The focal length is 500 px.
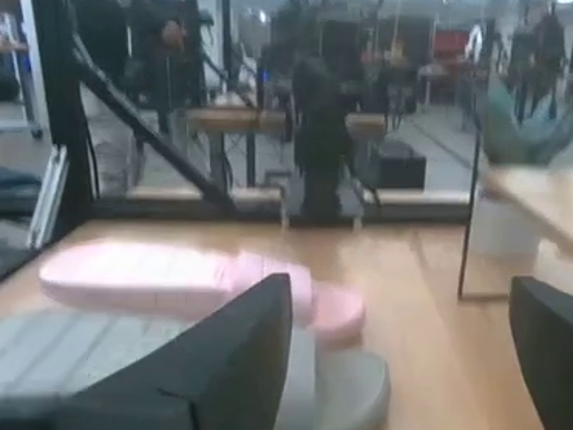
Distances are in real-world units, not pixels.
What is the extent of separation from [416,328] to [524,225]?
0.820ft

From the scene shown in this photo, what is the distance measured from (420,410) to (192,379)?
350 millimetres

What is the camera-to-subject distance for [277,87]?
0.596 meters

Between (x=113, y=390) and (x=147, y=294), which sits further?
(x=147, y=294)

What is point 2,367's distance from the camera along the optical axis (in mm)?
331

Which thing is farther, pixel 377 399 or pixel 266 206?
pixel 266 206

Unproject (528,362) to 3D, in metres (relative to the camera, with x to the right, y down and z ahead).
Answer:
(0.046, 0.028, 0.090)

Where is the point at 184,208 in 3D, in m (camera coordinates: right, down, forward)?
(-0.150, -0.010, 0.792)

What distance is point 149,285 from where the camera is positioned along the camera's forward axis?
440mm

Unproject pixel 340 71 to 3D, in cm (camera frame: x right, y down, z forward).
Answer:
(6.4, -16.6, 58.5)

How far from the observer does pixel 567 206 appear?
0.383 meters

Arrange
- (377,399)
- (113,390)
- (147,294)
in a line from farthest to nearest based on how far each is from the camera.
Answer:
(147,294) → (377,399) → (113,390)

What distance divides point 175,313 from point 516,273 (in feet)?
1.338

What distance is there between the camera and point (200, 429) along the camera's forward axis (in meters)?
0.062

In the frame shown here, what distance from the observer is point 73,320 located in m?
0.385

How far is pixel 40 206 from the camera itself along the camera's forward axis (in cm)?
72.1

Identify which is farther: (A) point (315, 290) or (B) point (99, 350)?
(A) point (315, 290)

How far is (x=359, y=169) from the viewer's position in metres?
0.765

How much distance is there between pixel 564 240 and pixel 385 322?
0.220 meters

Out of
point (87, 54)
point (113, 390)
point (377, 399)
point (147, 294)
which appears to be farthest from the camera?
point (87, 54)

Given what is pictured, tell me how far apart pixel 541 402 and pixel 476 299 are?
481 mm

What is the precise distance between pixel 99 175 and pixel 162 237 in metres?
0.159

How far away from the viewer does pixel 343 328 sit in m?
0.447
